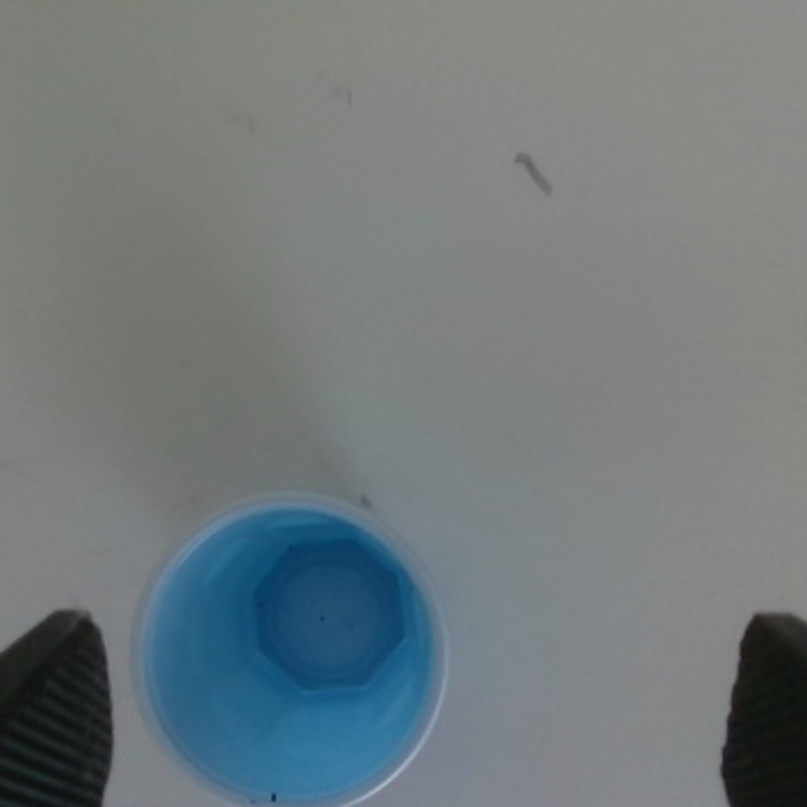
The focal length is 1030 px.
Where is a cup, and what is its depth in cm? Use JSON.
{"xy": [292, 650], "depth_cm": 31.7}
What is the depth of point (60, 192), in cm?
34.0
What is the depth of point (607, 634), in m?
0.309
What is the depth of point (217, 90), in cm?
33.8
